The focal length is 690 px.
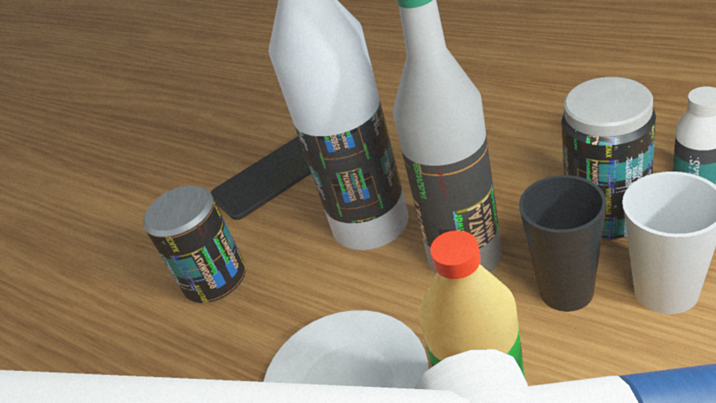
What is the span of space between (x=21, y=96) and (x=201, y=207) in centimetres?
74.2

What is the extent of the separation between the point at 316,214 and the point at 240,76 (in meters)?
0.39

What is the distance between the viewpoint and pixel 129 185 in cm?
94.4

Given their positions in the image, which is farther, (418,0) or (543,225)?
(543,225)

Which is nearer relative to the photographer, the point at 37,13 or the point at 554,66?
the point at 554,66

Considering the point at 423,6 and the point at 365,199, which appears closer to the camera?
the point at 423,6

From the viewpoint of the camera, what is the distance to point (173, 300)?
0.76 metres

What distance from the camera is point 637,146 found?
1.967 ft

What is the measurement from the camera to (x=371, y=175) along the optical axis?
2.248 ft

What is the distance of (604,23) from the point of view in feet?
3.19

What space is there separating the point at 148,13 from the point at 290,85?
896 millimetres

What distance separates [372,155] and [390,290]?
0.450ft

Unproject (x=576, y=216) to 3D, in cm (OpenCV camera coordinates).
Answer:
(19.4, 1.3, 61.2)

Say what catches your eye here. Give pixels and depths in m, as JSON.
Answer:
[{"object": "phone", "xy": [262, 181], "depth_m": 0.868}, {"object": "can", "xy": [195, 244], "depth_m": 0.683}, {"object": "cup", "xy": [670, 256], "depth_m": 0.543}]

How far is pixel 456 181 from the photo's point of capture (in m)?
0.60

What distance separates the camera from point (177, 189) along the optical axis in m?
0.72

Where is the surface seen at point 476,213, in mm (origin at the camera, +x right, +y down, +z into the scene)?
(108, 11, 626)

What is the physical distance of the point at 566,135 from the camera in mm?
625
